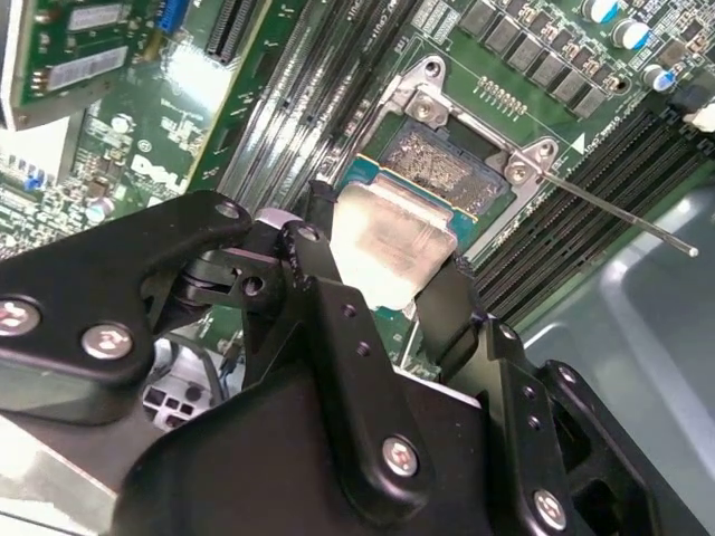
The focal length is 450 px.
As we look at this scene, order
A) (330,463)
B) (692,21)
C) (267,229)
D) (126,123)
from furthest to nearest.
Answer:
(126,123)
(692,21)
(267,229)
(330,463)

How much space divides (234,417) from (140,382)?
0.54 inches

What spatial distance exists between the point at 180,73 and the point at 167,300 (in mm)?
111

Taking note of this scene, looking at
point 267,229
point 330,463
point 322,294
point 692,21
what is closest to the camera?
point 330,463

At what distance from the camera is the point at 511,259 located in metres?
0.20

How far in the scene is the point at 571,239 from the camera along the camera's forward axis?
19.5 cm

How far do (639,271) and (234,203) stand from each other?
17.6cm

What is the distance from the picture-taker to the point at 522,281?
0.694ft

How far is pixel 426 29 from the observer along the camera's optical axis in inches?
6.01

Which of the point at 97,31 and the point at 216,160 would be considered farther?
the point at 216,160

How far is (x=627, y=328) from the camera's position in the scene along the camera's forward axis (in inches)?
7.19

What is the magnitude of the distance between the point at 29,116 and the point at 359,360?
110mm

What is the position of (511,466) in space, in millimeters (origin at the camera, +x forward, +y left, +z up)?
(72, -26, -33)

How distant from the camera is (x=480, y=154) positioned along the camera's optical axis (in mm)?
176

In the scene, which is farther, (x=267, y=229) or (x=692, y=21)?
(x=692, y=21)

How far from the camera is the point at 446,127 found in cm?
17.1

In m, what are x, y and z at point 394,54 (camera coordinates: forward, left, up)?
(0.157, -0.014, 0.076)

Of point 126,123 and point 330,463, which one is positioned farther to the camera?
point 126,123

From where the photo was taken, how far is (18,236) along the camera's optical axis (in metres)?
0.21

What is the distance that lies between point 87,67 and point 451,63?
116 mm

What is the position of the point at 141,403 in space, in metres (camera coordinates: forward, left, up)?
(0.064, 0.031, -0.020)

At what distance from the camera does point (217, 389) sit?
0.756 ft

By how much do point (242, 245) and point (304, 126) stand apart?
0.277 ft
